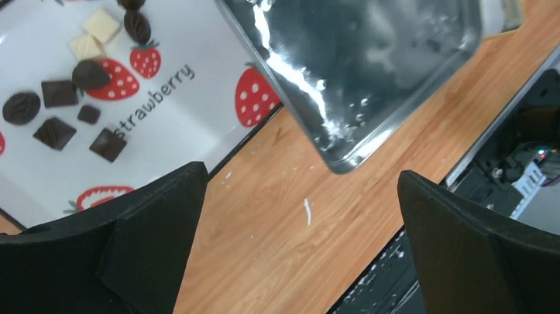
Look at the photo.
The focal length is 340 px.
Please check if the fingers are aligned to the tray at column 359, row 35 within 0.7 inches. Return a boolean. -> false
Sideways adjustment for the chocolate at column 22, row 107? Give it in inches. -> left by 10.9
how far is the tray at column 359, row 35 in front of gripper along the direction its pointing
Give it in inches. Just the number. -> 4.6
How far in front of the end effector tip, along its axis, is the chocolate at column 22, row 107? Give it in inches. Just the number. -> 5.5
